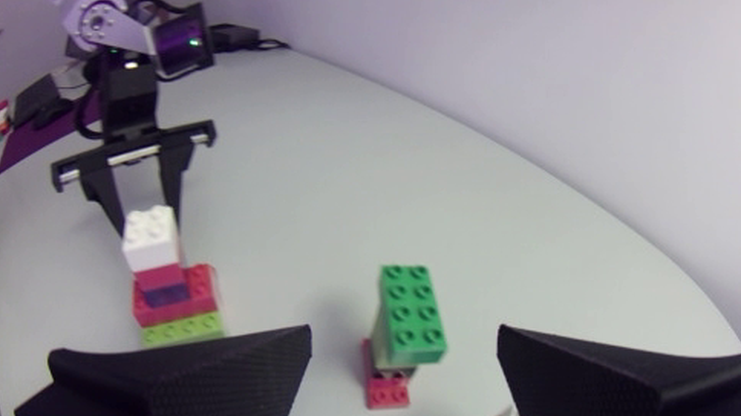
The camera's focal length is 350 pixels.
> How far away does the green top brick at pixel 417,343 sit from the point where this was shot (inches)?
The green top brick at pixel 417,343 sits about 7.3in away.
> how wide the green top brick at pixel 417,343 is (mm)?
Probably around 31mm.
